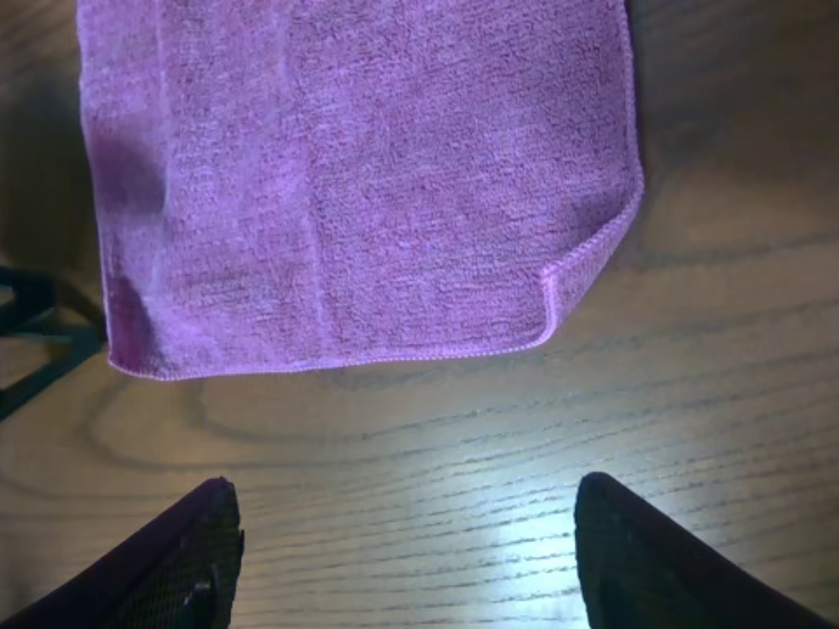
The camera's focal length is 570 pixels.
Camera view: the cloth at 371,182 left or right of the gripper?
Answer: left
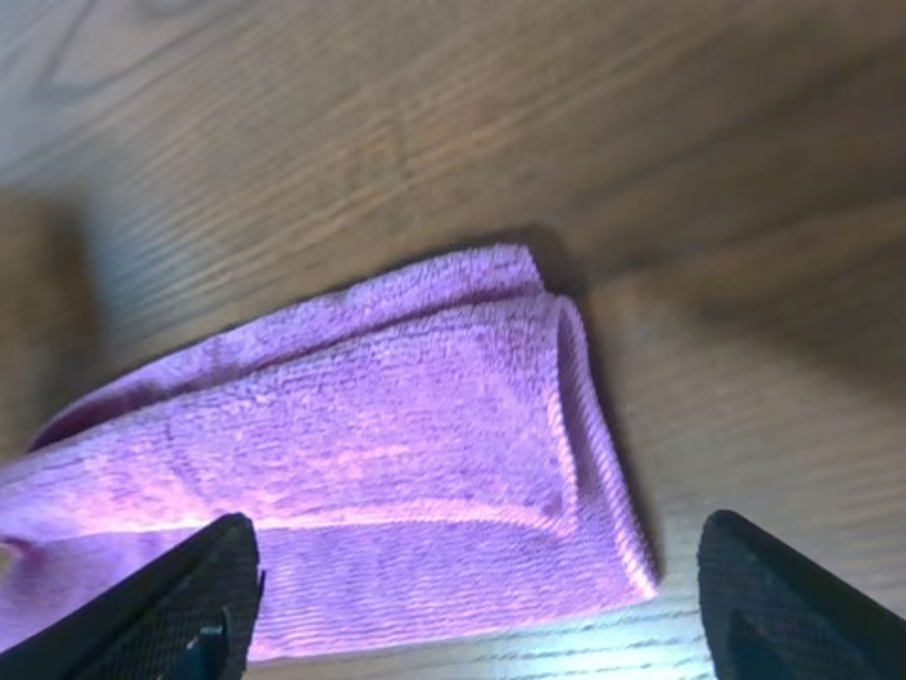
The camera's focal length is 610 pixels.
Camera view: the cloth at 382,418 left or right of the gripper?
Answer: left
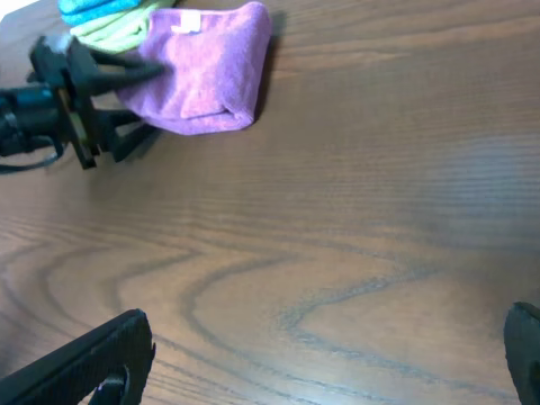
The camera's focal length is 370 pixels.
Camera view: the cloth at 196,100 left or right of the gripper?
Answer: left
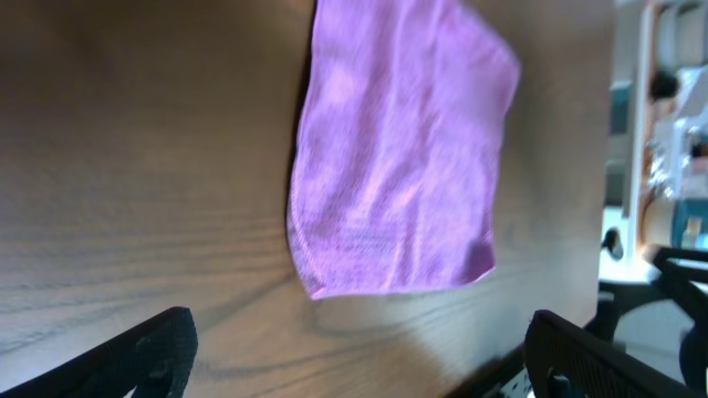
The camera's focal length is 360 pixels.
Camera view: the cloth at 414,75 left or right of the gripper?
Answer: right
